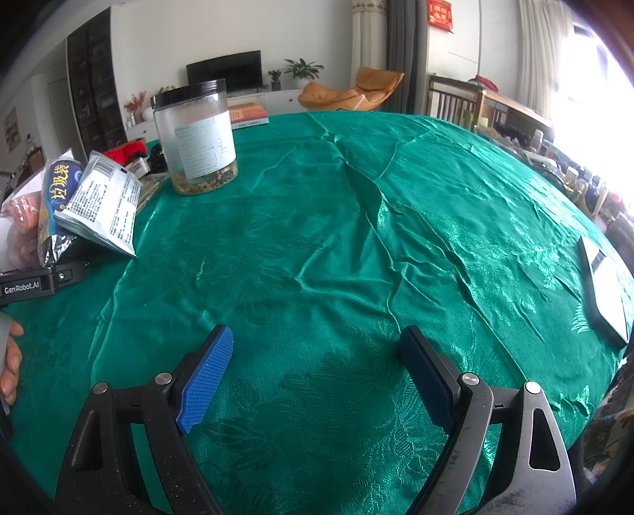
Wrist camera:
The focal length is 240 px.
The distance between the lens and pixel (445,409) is 6.1 centimeters.
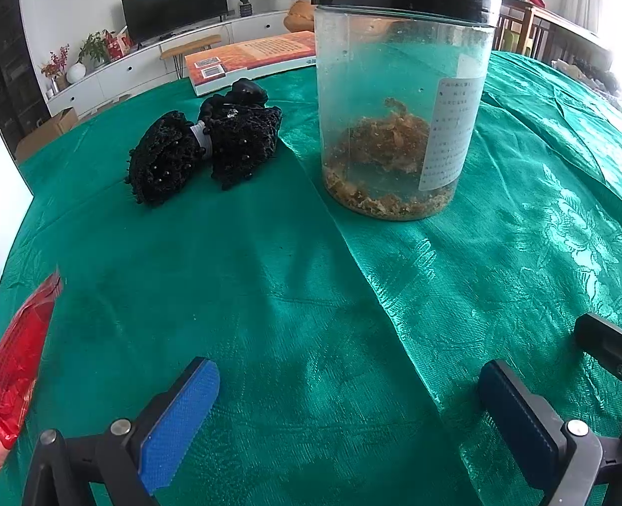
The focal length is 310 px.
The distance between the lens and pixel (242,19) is 194.6 centimeters.
